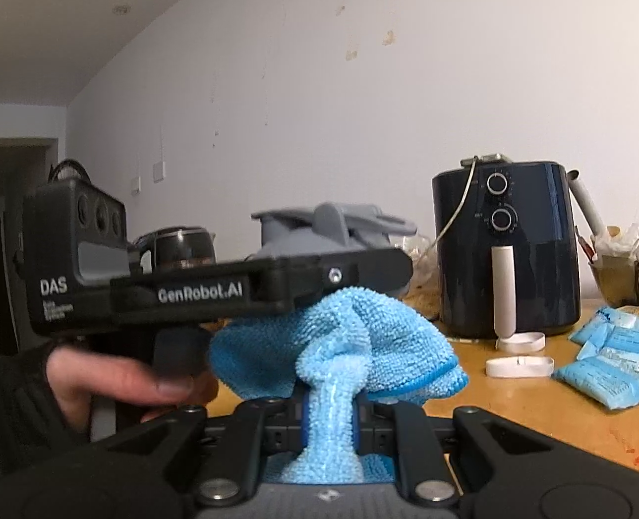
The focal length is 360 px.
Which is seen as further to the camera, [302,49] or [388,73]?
[302,49]

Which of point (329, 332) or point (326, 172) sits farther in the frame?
point (326, 172)

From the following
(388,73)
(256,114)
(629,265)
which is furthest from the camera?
(256,114)

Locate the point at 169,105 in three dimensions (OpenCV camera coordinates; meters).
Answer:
(-0.740, -0.779, 1.612)

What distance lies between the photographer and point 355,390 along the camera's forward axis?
0.105 metres

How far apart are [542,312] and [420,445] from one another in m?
0.570

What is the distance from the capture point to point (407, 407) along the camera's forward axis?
0.090 metres

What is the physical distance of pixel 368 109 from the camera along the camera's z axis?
1114 millimetres

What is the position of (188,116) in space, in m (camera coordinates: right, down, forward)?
(-0.604, -0.671, 1.545)

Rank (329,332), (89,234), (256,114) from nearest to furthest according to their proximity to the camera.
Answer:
(329,332) < (89,234) < (256,114)

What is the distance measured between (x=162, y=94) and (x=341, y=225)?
187.6cm

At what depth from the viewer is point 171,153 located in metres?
1.615

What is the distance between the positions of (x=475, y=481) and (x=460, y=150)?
3.467 feet

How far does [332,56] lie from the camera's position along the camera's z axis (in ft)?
3.798

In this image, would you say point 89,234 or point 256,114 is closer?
point 89,234

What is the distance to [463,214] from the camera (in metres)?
0.573

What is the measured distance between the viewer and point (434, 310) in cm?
79.5

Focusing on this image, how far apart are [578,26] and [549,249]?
823 millimetres

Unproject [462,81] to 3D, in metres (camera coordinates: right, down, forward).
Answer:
(0.420, -0.542, 0.951)

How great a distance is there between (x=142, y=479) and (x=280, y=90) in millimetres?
1402

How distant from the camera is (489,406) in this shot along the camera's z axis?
34.2cm

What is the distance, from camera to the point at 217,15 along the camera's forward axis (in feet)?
4.657

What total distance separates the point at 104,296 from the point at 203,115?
1.552m
